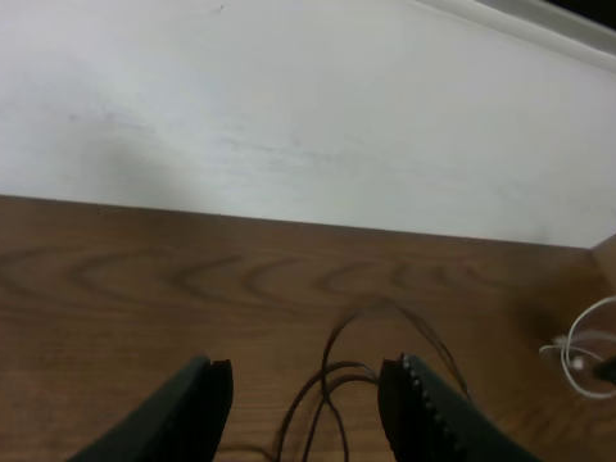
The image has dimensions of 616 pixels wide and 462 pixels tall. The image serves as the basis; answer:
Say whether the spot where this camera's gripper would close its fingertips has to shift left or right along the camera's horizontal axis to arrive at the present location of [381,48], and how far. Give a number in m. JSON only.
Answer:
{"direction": "right", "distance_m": 0.075}

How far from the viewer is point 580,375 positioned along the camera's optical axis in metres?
0.698

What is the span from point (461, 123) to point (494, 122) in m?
0.047

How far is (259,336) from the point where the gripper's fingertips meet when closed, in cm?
44.2

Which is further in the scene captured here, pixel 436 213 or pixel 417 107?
pixel 436 213

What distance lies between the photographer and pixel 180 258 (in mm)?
539

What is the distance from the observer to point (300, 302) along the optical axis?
57.2 centimetres

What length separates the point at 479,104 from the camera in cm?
50.1

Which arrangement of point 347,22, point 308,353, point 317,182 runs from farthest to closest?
point 317,182, point 308,353, point 347,22

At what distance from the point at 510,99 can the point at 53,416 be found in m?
0.603

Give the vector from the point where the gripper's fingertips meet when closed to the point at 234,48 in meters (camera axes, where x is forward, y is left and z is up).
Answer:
(0.292, 0.067, 0.204)

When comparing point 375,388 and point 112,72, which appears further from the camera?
point 375,388

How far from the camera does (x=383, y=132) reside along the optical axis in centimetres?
51.5

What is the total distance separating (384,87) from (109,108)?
0.289m

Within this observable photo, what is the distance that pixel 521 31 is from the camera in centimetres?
42.6

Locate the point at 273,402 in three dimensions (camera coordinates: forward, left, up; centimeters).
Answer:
(48.2, 4.0, -19.9)

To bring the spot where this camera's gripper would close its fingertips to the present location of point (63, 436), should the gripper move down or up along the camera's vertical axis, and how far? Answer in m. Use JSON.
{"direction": "down", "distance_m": 0.161}

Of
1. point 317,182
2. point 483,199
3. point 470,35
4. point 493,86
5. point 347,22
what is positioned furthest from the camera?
point 483,199

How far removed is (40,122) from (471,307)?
2.142 ft

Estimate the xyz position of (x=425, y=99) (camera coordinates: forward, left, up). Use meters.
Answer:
(0.481, -0.135, 0.152)

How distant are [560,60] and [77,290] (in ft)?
1.978

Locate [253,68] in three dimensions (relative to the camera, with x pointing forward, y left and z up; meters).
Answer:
(0.409, 0.054, 0.160)

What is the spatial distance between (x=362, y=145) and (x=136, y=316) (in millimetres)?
341

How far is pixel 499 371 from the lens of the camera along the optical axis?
0.638 meters

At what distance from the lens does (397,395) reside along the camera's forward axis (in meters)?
0.095

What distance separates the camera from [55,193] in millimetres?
511

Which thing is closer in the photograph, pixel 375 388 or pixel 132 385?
pixel 132 385
